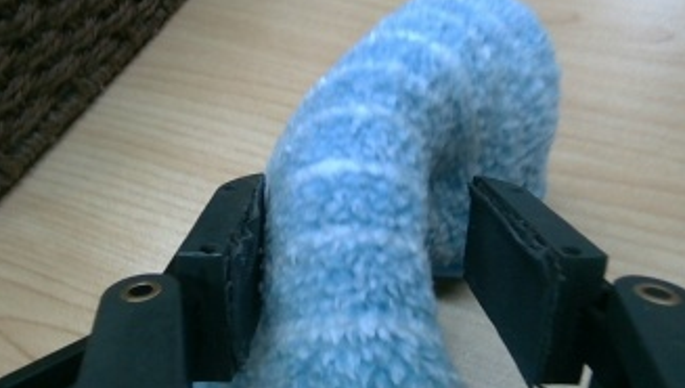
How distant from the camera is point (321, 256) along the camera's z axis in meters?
0.074

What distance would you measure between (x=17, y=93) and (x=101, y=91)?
40 mm

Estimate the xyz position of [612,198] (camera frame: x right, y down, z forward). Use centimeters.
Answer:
(9.9, 0.1, 16.9)

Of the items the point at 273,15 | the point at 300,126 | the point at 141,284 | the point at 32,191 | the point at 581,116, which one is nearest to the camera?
the point at 141,284

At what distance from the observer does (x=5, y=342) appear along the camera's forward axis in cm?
14.0

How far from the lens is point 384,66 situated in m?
0.087

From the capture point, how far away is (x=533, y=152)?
12.2 cm

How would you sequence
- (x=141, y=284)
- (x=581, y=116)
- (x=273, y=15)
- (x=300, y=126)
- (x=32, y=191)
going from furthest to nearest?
(x=273, y=15)
(x=581, y=116)
(x=32, y=191)
(x=300, y=126)
(x=141, y=284)

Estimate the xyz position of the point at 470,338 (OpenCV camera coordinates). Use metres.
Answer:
(0.039, 0.044, 0.142)

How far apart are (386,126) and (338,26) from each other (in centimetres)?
16.2

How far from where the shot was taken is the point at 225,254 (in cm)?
6.9

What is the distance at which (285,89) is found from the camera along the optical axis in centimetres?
20.2

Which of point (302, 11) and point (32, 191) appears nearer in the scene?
point (32, 191)

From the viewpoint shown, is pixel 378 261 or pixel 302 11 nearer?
pixel 378 261

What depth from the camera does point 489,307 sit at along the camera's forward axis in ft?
0.304

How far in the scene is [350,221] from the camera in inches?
2.96

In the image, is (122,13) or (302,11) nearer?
(122,13)

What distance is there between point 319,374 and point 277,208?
3.2 cm

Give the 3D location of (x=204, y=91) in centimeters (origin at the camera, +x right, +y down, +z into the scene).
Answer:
(-6.2, -4.6, 20.2)

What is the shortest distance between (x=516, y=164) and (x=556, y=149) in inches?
2.84

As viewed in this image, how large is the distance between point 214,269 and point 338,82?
1.69 inches

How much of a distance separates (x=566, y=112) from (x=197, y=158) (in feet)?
0.506

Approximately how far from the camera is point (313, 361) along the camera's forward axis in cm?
6.5
